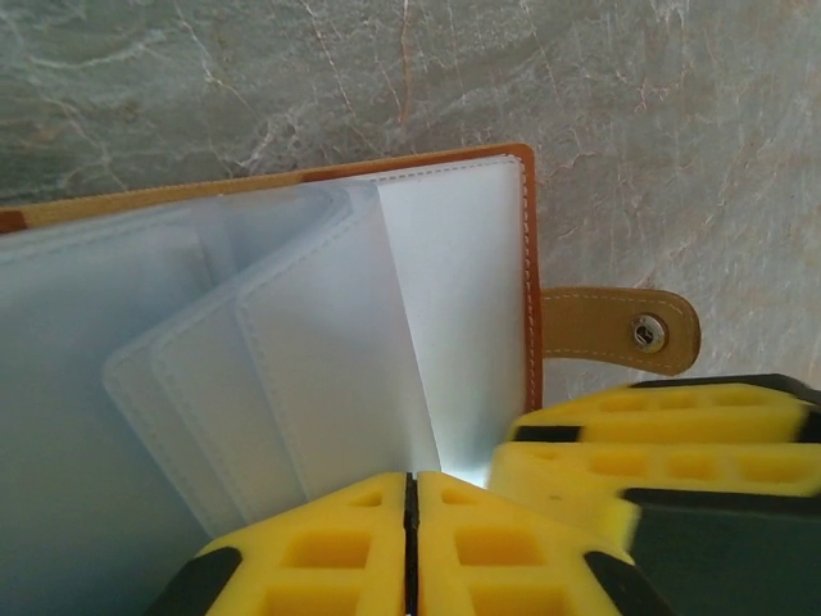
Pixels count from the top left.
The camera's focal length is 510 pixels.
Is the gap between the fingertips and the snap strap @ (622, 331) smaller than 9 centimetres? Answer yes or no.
Yes
